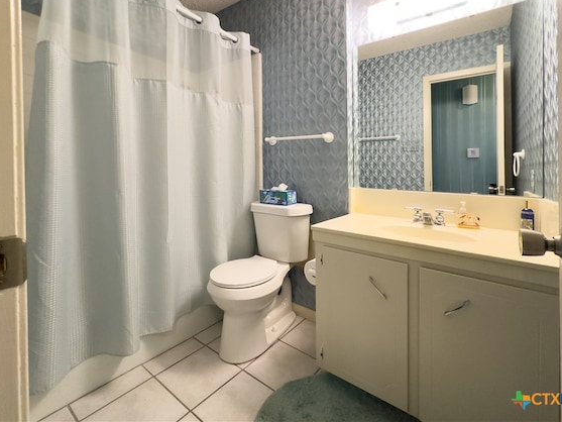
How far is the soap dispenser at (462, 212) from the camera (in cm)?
128.9
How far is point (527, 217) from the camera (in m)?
1.082
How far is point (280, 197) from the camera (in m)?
1.754
